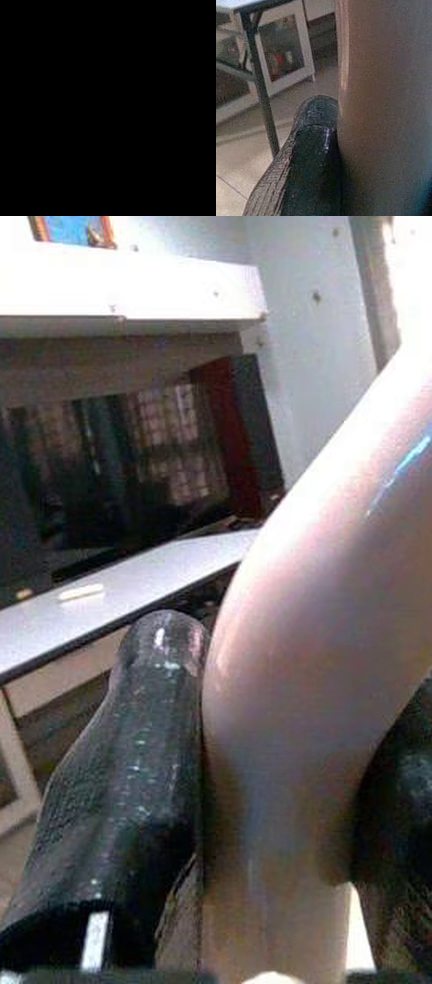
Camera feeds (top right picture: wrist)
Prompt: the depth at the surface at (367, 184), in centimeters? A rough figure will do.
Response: approx. 7 centimeters

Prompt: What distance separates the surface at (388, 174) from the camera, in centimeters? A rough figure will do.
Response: approx. 7 centimeters

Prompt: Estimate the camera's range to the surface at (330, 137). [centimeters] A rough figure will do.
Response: approx. 8 centimeters

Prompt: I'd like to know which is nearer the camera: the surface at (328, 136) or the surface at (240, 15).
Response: the surface at (328, 136)

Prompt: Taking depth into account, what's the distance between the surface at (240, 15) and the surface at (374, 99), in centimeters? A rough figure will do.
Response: approx. 89 centimeters

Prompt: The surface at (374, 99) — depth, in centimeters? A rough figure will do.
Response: approx. 6 centimeters

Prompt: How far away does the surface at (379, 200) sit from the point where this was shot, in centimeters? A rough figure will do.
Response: approx. 7 centimeters

